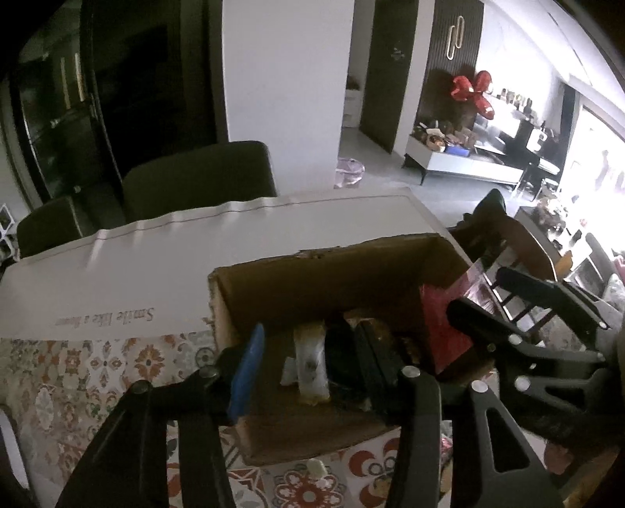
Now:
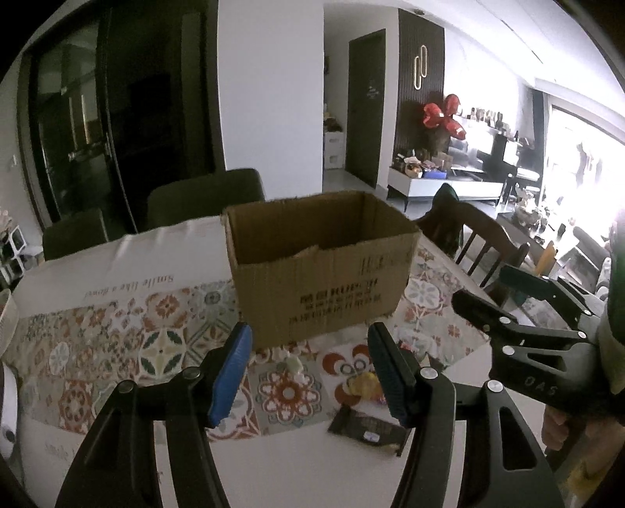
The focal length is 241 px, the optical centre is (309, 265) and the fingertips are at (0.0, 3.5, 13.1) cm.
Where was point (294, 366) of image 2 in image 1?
[316, 470]
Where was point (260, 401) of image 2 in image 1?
[278, 504]
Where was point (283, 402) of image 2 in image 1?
[302, 505]
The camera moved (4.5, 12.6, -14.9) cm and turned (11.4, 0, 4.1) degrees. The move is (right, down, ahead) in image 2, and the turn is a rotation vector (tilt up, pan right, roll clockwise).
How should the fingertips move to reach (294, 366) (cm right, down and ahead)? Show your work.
In image 1: (316, 470)
Lens distortion: too large to triangulate
Depth: about 28.8 cm
Right of the camera: about -1.9 cm
Down from the camera: about 12.8 cm
Offset = (right, down, depth) - fingertips = (-1.9, 12.8, 28.8) - (0.0, 3.5, 13.1) = (-1.9, 9.3, 15.7) cm
If I closed now, would that point be between the fingertips? no
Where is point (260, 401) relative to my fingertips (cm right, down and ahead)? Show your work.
In image 1: (278, 504)
Lens distortion: too large to triangulate
Depth: about 25.8 cm
Right of the camera: about -6.0 cm
Down from the camera: about 16.6 cm
Offset = (right, down, depth) - fingertips = (-6.0, 16.6, 25.8) - (0.0, 3.5, 13.1) = (-6.0, 13.1, 12.7) cm
If I closed now, would that point be between the fingertips? no
